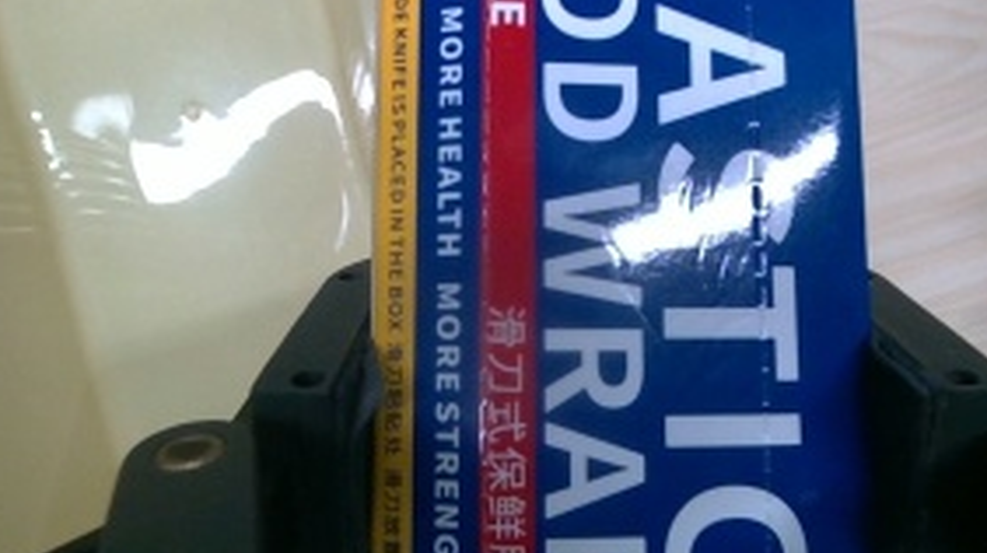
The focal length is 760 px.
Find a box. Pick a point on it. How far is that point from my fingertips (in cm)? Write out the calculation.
Where the fingertips would meet: at (587, 313), depth ≈ 11.4 cm
Box: at (621, 323), depth ≈ 8.1 cm
Forward = object depth − fingertip depth = 8.1 − 11.4 = -3.3 cm
Right of the fingertips ≈ 0.1 cm
Down from the fingertips ≈ -0.1 cm
Distance = √(forward² + right² + down²) = √((-3.3)² + 0.1² + (-0.1)²) = 3.3 cm
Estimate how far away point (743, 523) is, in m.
0.08
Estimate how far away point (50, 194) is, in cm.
32.7
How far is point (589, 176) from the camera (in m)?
0.08
